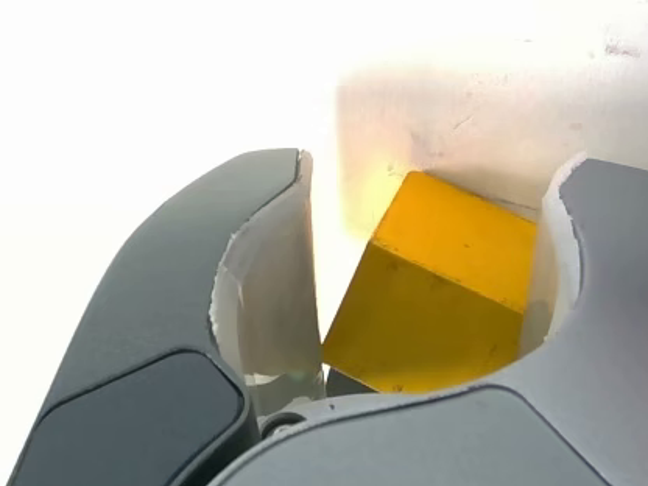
distance from camera to the point at <27, 460>? Give it in m. Just the number.

0.066

What is the direct line distance between the yellow cube at <441, 288> and the point at <27, 460>? Give it in m. Just the number.

0.082

What distance separates the yellow cube at <441, 288> from the camera? Give it in m. Just the number.

0.124

